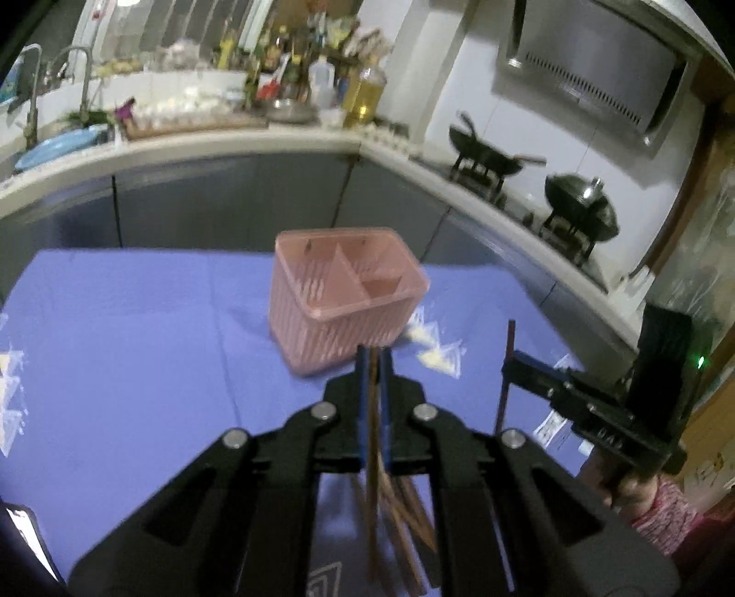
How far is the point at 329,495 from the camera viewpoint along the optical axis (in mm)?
206

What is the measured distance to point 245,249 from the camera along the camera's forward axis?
0.769 metres

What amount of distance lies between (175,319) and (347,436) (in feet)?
0.979

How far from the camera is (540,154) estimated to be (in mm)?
944

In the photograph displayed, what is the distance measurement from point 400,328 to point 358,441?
0.932 ft

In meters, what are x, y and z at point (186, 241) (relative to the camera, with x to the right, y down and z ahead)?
(-0.458, -0.121, 0.585)

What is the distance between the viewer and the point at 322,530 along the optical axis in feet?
0.581

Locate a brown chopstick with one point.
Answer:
(373, 441)

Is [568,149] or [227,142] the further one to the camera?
[568,149]

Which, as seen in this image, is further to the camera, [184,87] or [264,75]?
[264,75]

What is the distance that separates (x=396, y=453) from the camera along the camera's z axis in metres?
0.068

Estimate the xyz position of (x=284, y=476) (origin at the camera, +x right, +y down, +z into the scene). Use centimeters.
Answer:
(-2.0, 4.3, 5.3)

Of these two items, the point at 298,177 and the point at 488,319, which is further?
the point at 298,177

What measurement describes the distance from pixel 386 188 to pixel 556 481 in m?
0.899

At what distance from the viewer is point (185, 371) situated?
236 millimetres

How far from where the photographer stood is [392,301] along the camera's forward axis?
0.934ft

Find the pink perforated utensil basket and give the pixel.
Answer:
(345, 298)

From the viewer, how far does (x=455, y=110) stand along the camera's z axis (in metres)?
1.086

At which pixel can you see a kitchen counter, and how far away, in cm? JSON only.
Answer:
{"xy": [230, 147], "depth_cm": 53.1}

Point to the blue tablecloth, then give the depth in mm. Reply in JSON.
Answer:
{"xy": [138, 344], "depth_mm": 227}

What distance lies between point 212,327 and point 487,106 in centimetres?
131.9
